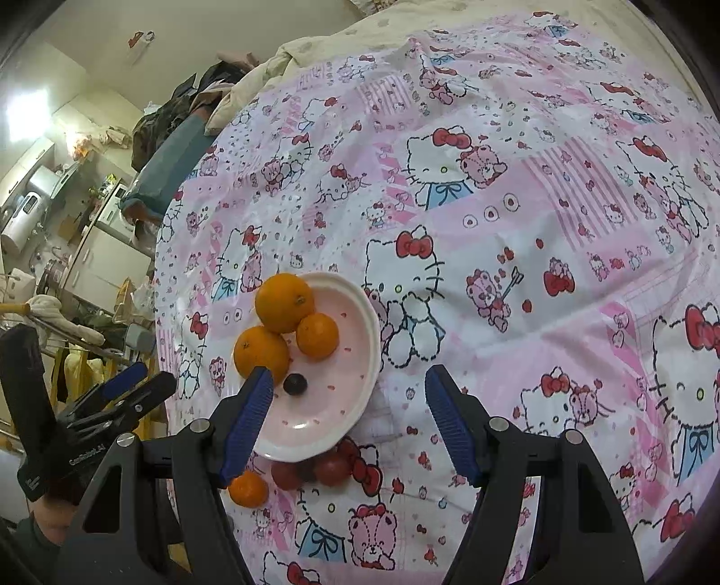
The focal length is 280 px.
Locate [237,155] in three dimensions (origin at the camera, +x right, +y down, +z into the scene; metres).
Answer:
(-0.253, -0.326, 0.534)

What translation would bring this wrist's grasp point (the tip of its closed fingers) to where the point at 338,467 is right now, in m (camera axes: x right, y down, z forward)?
(-0.009, 0.103, 0.071)

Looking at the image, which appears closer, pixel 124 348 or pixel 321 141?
pixel 321 141

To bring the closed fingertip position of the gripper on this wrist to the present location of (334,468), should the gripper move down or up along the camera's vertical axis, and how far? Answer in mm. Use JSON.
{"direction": "down", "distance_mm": 103}

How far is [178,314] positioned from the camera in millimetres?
416

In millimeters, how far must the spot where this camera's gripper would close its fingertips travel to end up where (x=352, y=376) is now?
124

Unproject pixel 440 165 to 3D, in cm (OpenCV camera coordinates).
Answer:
(10.5, -15.4, 28.0)

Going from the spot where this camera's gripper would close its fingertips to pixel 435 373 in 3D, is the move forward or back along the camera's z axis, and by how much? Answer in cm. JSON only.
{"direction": "back", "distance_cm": 2.2}

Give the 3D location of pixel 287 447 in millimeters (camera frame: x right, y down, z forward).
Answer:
(-56, 136, 225)

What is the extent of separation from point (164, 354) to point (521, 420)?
0.563m

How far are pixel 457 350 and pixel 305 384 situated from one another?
0.148 meters

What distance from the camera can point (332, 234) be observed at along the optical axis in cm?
32.8

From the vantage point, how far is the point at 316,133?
425mm

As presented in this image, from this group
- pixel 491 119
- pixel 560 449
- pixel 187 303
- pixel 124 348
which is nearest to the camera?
pixel 560 449

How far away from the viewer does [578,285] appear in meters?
0.164

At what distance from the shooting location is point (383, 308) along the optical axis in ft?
0.833

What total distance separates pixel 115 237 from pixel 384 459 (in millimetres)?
2890

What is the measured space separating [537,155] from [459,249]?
0.130 metres

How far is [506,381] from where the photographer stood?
0.580ft

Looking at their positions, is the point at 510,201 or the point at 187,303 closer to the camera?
the point at 510,201

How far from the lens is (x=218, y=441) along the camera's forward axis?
7.0 cm

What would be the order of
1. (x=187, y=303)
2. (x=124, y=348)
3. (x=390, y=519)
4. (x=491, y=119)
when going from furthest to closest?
(x=124, y=348)
(x=187, y=303)
(x=491, y=119)
(x=390, y=519)

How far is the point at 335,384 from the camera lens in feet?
0.839

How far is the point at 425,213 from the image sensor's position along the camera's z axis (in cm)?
26.5

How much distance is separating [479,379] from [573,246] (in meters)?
0.137

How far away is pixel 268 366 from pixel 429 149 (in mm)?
310

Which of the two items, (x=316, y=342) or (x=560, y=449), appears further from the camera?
(x=316, y=342)
